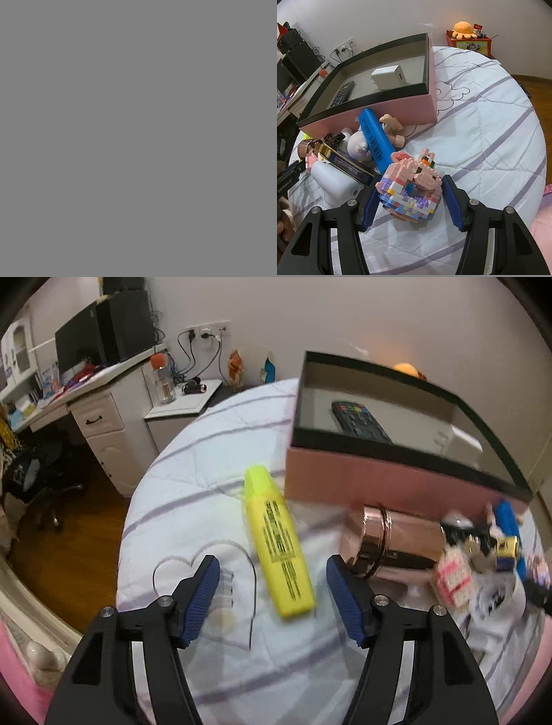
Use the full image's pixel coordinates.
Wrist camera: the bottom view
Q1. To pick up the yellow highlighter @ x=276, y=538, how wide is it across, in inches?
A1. 1

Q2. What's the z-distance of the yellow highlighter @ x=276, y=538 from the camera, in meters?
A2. 0.12

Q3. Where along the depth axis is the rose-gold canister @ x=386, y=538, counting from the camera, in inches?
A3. 4

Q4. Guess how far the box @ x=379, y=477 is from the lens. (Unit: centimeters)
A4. 12

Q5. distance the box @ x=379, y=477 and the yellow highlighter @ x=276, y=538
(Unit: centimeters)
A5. 8

